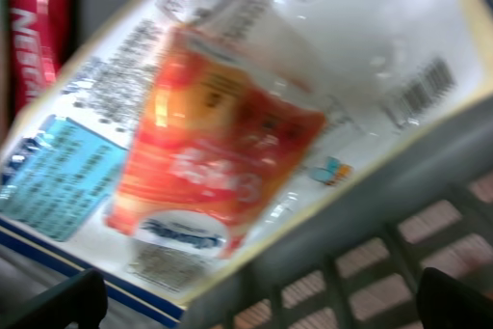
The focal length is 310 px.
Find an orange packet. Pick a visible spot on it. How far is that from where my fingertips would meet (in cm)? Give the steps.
Where the fingertips would meet: pixel (259, 285), depth ≈ 9.5 cm
Orange packet: pixel (224, 139), depth ≈ 9.7 cm
Ahead = object depth - fingertip depth = 9.7 - 9.5 = 0.2 cm
Right of the fingertips ≈ -1.1 cm
Down from the fingertips ≈ -4.5 cm
Straight-line distance = √(ahead² + right² + down²) = √(0.2² + (-1.1)² + (-4.5)²) = 4.6 cm
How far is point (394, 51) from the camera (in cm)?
10.5
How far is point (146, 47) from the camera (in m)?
0.097
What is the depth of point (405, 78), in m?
0.110
